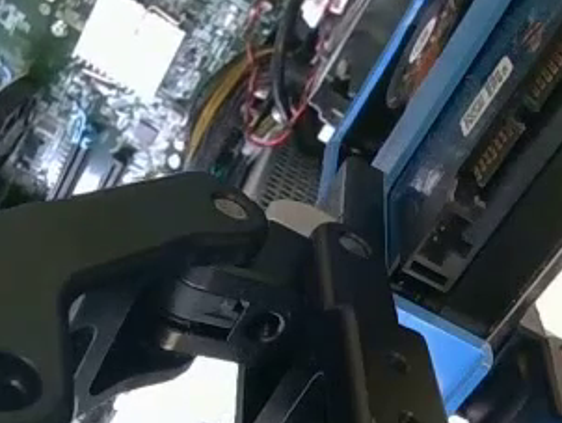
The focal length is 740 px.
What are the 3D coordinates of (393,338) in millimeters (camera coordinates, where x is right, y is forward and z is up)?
(14, 92, -16)

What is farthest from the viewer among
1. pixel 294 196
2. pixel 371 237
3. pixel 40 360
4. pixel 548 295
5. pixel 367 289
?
pixel 548 295

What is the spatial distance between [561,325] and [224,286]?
428 millimetres

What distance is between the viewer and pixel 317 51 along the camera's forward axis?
0.32 metres

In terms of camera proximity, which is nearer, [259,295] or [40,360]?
[40,360]

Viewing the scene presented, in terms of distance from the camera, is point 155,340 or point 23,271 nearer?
point 23,271

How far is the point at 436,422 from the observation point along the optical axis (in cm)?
8.0

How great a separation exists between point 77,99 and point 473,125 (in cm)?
34.2

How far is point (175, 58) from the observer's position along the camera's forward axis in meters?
0.41

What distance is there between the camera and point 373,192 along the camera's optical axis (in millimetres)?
136

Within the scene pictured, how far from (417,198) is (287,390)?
0.05 m

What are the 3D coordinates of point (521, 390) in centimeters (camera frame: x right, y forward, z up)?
(3.8, 11.2, -2.8)

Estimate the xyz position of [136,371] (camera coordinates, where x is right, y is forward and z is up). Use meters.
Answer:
(-0.019, 0.100, -0.021)

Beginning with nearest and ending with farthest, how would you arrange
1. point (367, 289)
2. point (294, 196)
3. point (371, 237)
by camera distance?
point (367, 289)
point (371, 237)
point (294, 196)

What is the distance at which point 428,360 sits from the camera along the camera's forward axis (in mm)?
90

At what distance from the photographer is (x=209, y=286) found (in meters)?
0.10

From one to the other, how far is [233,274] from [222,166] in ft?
1.02

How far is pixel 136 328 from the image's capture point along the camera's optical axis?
4.03 inches

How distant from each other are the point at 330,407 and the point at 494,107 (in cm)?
5.8

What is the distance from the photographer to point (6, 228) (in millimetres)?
87

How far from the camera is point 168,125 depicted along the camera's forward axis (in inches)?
16.77

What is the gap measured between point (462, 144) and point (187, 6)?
301mm

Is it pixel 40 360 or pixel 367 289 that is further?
pixel 367 289
